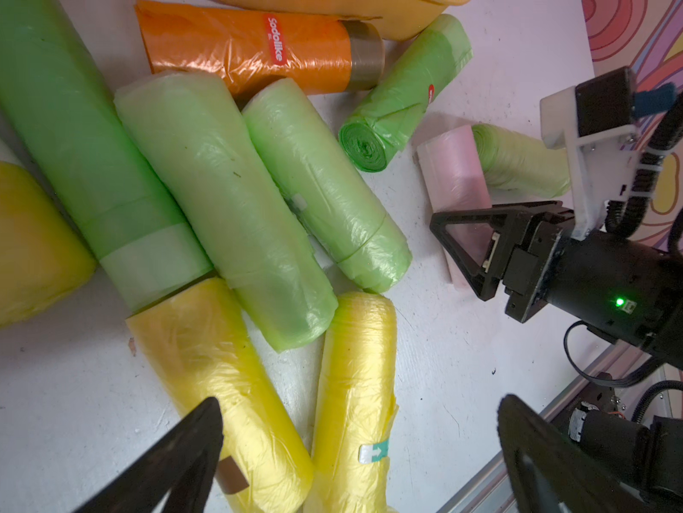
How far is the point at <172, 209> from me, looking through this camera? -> 0.151 m
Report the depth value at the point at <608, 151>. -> 0.170 m
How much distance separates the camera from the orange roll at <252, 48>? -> 0.163 m
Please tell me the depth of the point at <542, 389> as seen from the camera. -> 0.330 m
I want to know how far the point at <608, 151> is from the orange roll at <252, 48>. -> 0.223 m
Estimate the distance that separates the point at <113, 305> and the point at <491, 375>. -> 0.322 m
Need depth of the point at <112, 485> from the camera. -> 0.066 m
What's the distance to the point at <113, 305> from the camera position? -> 0.164 m
